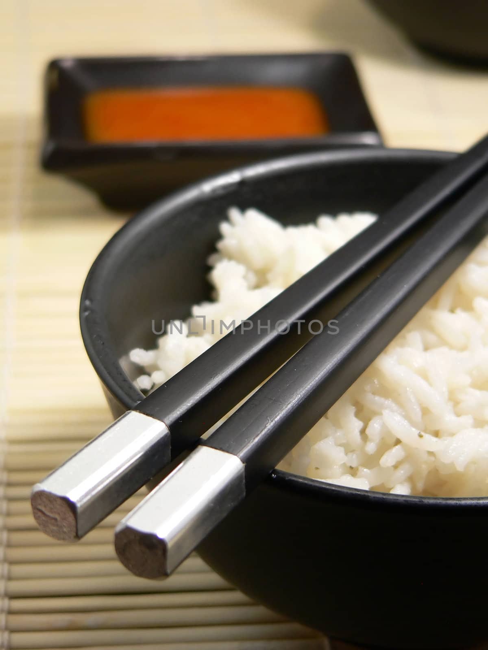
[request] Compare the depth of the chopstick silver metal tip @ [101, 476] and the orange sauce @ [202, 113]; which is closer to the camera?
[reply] The chopstick silver metal tip.
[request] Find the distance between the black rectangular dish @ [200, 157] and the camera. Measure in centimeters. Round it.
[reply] 28 centimeters.
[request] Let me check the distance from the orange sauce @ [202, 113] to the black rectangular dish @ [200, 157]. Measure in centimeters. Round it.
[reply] 3 centimeters.
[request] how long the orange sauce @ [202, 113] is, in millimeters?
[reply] 64 millimeters.
